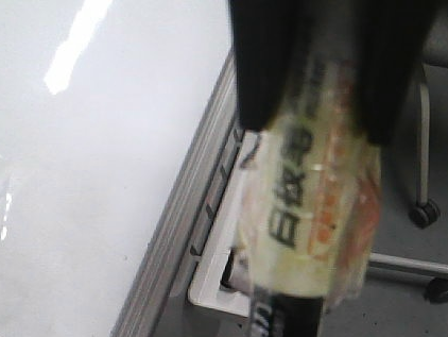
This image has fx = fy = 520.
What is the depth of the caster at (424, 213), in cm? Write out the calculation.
Real span ~ 6.0 cm
Endpoints: (415, 223), (435, 203)
Span in pixels = sqrt((435 - 415)**2 + (223 - 203)**2) = 28 px
Distance = focal length * real span / span in pixels = 520 * 6.0 / 28 = 111.4 cm
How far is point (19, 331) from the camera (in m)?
0.231
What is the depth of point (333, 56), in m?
0.083
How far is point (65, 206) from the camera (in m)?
0.253
